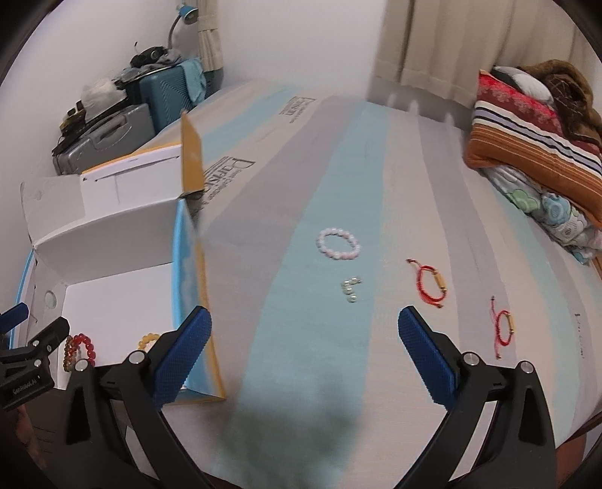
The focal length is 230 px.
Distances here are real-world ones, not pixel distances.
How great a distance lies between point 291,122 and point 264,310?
71.2cm

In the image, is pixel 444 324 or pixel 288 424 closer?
pixel 288 424

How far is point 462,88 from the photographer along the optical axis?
702mm

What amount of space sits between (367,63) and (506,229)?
0.946m

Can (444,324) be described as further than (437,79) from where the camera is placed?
No

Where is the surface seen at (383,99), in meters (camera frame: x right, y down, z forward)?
(0.388, -0.738, 0.963)

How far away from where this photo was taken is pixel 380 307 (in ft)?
1.035

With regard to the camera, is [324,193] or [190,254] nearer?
[190,254]

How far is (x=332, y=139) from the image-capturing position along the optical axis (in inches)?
27.30

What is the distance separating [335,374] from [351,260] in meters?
0.182

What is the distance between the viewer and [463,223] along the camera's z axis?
18.77 inches

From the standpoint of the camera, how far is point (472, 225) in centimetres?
47.6

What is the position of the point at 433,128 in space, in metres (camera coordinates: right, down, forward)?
(0.574, -0.532, 0.847)

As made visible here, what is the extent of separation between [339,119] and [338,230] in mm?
610

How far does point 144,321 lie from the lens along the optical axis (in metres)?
0.265

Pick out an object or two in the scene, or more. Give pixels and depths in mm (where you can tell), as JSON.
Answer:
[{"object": "bed", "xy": [376, 150], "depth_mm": 668}, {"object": "box", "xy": [112, 222], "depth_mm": 243}, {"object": "white bead bracelet", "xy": [337, 243]}]

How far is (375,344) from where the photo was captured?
0.914 ft

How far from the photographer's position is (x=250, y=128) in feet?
2.369
